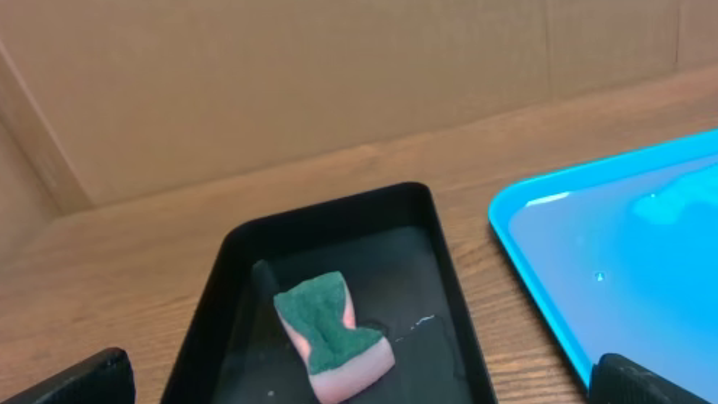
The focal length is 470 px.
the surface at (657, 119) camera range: 18.6 in
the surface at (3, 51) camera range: 23.8 in
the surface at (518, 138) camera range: 20.6 in
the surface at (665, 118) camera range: 18.6 in
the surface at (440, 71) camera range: 22.9 in
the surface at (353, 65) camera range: 23.0 in
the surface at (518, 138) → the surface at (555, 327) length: 11.7 in
